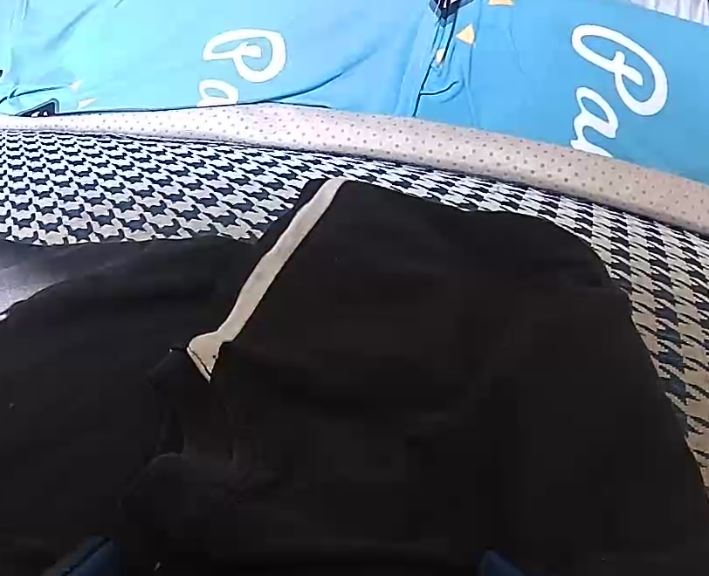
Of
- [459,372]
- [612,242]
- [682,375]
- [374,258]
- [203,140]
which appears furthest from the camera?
[203,140]

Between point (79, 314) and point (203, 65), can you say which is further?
point (203, 65)

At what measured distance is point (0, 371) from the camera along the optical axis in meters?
0.214

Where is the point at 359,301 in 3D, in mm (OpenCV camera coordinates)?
(2, 4, 218)

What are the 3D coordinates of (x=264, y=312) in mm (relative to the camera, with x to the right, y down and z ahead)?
(-30, 8, 217)

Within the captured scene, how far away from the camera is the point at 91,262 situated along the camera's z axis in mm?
286

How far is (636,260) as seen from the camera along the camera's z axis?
0.366 meters

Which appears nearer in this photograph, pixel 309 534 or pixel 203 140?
pixel 309 534

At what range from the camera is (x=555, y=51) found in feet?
1.593

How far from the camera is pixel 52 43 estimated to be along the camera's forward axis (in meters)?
0.605

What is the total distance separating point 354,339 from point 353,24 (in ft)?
1.334

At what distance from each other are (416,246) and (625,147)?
318mm

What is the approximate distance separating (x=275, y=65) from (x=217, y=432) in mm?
433

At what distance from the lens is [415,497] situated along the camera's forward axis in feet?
0.514

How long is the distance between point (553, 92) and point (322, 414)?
40.2 cm

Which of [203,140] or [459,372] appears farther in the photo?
[203,140]

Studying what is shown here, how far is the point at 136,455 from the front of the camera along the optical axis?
0.180 metres

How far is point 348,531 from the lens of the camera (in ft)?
0.477

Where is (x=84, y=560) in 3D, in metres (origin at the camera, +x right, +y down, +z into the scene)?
(-0.048, 0.047, 0.100)

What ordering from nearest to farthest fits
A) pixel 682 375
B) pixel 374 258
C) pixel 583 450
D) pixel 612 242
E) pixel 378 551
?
pixel 378 551
pixel 583 450
pixel 374 258
pixel 682 375
pixel 612 242

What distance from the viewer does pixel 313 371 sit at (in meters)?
0.192

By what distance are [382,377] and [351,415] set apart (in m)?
0.016

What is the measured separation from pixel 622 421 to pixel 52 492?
166 mm
